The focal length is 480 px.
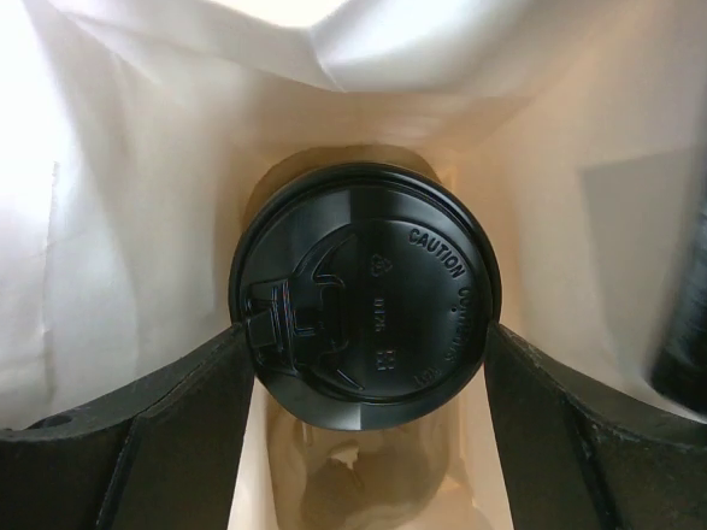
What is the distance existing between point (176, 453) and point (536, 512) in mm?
74

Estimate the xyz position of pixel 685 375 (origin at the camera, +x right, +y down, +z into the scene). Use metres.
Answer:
(0.049, 0.016, 0.066)

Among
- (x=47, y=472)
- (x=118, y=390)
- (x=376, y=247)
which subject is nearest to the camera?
(x=47, y=472)

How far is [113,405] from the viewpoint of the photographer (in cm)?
8.5

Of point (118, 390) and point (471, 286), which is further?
point (471, 286)

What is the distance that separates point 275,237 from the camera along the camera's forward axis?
13.7cm

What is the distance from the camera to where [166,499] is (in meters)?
0.083

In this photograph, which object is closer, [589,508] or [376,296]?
[589,508]

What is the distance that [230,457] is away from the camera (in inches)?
4.69

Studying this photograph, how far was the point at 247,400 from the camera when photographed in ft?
0.441

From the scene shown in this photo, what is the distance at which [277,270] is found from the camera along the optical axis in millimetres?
138

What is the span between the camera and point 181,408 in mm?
90

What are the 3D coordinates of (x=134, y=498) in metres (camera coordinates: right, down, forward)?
(-0.034, 0.036, 0.072)

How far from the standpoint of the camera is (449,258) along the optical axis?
0.141 meters

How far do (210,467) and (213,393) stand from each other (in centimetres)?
1.6

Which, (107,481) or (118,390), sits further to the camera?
(118,390)

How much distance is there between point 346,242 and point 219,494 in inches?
2.87

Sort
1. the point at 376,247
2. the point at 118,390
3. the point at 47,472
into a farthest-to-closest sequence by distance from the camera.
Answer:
the point at 376,247, the point at 118,390, the point at 47,472

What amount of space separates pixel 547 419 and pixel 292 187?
9.1 centimetres

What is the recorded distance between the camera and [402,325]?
5.65 inches

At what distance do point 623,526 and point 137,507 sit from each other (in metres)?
0.073

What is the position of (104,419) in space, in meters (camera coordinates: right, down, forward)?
(-0.040, 0.025, 0.076)

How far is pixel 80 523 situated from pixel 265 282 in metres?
0.082
